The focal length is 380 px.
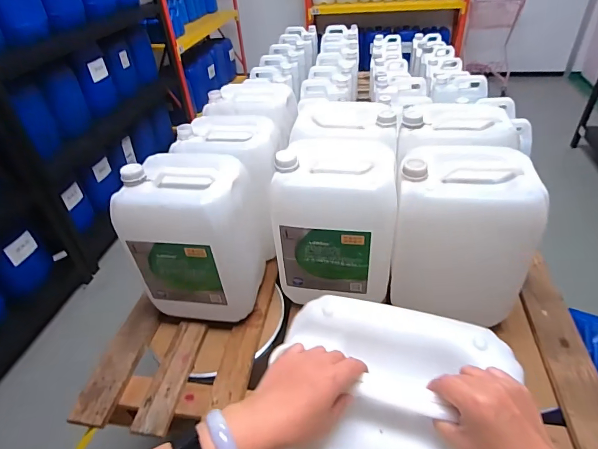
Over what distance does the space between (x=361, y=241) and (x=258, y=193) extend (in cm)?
32.5

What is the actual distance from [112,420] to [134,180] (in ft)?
1.820

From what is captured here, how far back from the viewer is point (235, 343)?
0.956 metres

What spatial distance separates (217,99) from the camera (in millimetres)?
1210

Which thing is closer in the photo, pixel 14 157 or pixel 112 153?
pixel 14 157

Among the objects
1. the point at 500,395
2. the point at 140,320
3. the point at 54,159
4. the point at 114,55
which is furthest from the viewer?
the point at 114,55

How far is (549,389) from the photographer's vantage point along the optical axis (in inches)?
33.02

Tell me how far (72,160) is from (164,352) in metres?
1.676

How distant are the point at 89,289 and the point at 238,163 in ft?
5.795

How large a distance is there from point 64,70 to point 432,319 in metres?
2.367

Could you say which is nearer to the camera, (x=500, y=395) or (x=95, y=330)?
(x=500, y=395)

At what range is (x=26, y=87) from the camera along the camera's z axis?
1.817 meters

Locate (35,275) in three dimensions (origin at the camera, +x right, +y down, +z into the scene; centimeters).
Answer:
(-132.4, 25.8, 191.1)

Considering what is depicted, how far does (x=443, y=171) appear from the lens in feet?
2.739

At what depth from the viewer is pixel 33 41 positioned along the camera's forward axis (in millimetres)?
1868

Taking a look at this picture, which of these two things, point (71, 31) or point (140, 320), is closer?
point (140, 320)

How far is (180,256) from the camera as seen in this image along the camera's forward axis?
0.844 m

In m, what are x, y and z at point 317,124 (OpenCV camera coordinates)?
(0.050, -0.274, 1.046)

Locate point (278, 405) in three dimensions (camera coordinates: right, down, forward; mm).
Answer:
(-18, 160, 335)

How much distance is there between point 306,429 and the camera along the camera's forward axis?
0.335 meters

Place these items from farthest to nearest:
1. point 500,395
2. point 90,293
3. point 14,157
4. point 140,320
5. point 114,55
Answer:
point 114,55 → point 90,293 → point 14,157 → point 140,320 → point 500,395

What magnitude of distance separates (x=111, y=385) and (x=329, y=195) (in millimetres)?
688

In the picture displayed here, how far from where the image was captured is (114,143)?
2508mm
